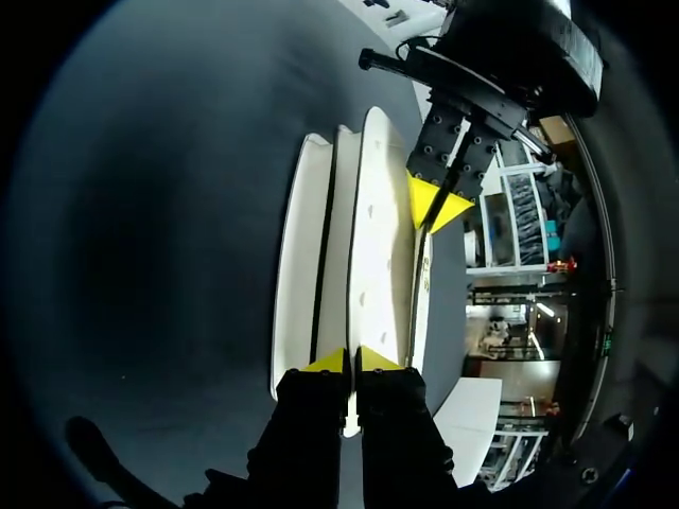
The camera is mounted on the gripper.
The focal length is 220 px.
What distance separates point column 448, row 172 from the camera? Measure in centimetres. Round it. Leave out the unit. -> 14
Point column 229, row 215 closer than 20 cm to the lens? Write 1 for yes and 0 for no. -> 1
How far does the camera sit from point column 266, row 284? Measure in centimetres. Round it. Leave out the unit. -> 13
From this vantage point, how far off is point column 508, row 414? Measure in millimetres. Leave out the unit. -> 1751
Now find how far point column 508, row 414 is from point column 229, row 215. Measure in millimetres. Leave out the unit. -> 3193
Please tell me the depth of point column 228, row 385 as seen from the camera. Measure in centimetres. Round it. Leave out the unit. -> 10
